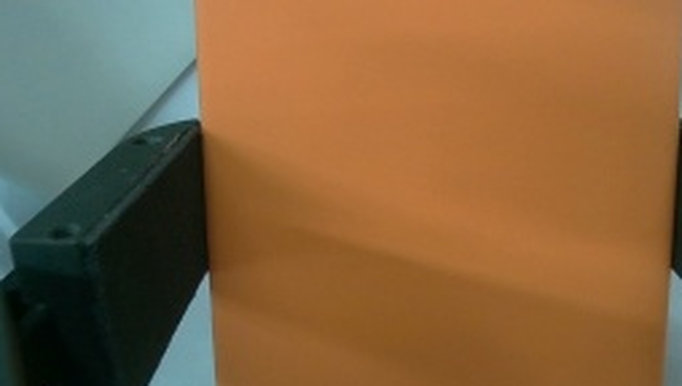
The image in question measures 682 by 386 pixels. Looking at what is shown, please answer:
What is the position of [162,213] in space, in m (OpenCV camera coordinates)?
(-0.023, 0.003, 0.079)

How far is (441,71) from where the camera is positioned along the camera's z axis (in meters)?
0.082

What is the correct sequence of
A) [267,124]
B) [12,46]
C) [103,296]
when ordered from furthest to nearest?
[12,46] → [267,124] → [103,296]

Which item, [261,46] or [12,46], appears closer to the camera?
[261,46]

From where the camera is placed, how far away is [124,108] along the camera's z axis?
0.270 m

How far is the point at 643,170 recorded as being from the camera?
8.0 cm

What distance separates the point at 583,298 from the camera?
0.278 ft

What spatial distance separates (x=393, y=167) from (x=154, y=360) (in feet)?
0.135

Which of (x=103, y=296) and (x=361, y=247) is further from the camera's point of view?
(x=361, y=247)

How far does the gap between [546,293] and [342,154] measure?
0.037 m

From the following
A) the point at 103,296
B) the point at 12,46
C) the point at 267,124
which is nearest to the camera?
the point at 103,296

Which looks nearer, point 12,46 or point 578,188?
point 578,188

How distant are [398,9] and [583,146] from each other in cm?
3.3

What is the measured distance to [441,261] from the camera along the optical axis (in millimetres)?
87

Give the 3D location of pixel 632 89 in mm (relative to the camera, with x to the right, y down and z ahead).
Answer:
(41, -15, 79)

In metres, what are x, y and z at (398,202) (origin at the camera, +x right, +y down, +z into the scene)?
(0.009, 0.001, 0.087)

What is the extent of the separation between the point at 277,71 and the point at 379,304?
0.038 meters

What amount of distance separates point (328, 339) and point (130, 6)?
0.210m

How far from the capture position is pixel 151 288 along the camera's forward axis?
0.254 ft

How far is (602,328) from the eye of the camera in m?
0.085

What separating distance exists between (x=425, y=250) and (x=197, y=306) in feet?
0.431

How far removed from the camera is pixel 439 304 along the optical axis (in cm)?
8.8

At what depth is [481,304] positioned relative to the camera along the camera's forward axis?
0.087 metres
